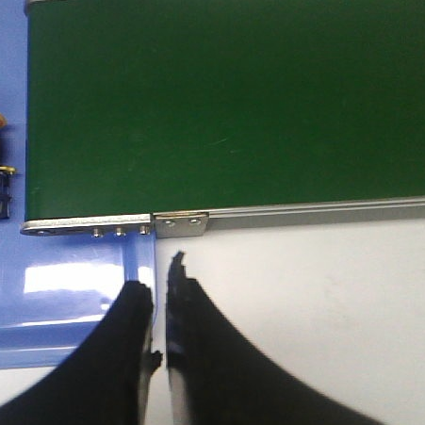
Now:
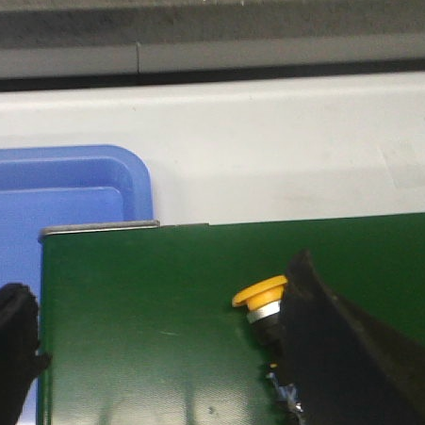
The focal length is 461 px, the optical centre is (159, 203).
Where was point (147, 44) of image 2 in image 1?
out of view
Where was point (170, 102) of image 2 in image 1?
out of view
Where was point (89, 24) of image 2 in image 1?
out of view
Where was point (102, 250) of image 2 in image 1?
[86, 16]
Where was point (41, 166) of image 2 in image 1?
out of view
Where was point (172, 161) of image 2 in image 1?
out of view
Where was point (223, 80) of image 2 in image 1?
out of view
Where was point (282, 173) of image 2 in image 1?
out of view
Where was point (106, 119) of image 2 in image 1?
out of view
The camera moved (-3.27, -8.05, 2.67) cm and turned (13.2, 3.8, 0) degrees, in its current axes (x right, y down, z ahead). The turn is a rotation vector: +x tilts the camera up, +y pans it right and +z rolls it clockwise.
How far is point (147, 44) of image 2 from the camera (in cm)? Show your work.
Same point in image 1: out of view, so can't triangulate
Estimated depth ≈ 39.4 cm
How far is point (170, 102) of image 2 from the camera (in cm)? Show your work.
Same point in image 1: out of view, so can't triangulate
Estimated depth ≈ 43.5 cm
